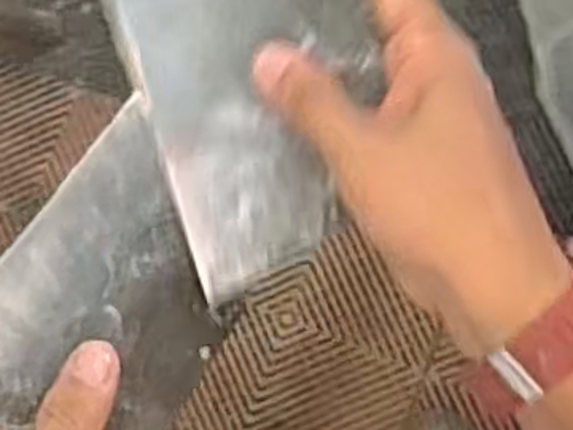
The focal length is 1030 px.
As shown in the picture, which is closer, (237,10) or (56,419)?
(56,419)

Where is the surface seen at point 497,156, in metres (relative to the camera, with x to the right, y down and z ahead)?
(0.077, -0.022, 0.387)

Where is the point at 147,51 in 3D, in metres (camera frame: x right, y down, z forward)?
(-0.057, -0.067, 0.418)

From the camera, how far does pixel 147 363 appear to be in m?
0.409

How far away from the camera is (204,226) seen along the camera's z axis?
1.389 feet

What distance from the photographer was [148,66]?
41.8 centimetres

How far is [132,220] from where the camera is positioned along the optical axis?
1.335 ft

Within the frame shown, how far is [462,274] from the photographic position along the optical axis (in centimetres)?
38.4

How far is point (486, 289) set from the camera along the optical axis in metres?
0.380

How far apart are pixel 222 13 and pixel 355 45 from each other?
5.7 centimetres

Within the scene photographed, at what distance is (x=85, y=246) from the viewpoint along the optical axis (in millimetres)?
391

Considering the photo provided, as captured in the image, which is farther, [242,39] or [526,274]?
[242,39]

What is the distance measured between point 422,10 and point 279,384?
43.75 inches

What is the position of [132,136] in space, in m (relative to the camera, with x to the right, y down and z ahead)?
(-0.062, -0.032, 0.411)

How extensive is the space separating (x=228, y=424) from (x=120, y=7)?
1.118 m

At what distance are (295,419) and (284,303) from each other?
167 millimetres

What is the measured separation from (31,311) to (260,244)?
0.102 metres

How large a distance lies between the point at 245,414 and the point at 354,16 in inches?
43.72

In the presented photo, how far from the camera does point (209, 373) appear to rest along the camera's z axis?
1.448 metres

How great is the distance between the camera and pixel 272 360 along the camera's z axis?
4.807 ft
